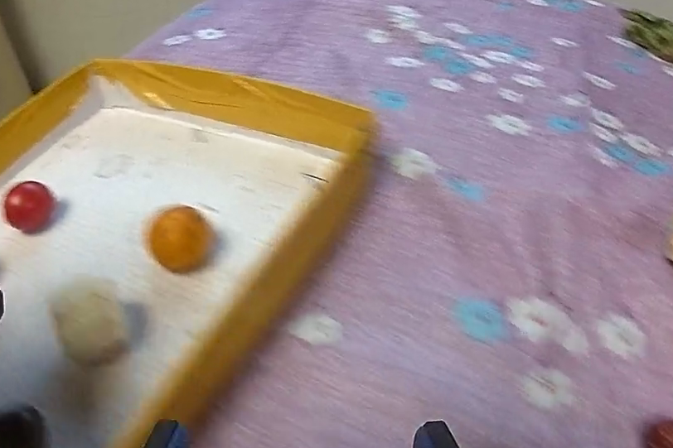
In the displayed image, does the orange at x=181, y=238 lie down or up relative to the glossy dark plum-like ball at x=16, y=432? up
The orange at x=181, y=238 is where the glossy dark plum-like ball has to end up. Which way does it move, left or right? right
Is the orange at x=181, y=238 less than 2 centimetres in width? no
